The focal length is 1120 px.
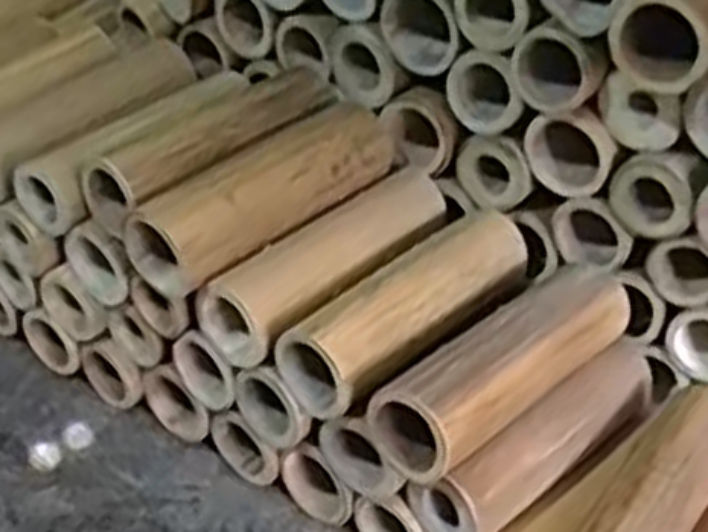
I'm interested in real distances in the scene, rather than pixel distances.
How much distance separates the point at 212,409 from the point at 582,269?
0.247 m

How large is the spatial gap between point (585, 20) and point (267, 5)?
9.50 inches

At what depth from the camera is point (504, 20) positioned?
0.666m

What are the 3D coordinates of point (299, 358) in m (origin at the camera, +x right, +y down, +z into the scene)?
(-0.031, 0.053, 0.631)

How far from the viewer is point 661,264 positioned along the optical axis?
67.5 centimetres

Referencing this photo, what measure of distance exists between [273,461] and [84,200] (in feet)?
0.653

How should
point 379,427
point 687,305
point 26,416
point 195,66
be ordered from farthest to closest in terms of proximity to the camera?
point 195,66, point 26,416, point 687,305, point 379,427

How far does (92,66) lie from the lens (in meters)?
0.809

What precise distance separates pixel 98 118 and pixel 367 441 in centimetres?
30.5

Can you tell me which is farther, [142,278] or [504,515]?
[142,278]

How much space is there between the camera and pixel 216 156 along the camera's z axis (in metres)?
0.692

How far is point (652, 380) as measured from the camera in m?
0.709

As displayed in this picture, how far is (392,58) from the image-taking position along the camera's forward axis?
0.730 metres

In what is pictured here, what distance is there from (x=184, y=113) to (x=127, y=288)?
124 mm

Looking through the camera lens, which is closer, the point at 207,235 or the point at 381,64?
the point at 207,235

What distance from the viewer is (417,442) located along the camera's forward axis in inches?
23.26

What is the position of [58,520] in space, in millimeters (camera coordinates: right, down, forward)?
(-184, 159, 693)

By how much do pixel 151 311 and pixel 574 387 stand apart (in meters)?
0.265

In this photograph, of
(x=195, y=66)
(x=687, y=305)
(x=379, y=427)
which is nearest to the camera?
(x=379, y=427)

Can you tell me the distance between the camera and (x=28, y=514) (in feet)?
2.281

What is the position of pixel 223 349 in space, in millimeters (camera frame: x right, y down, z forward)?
(-80, 51, 684)

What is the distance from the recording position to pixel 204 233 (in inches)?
25.18
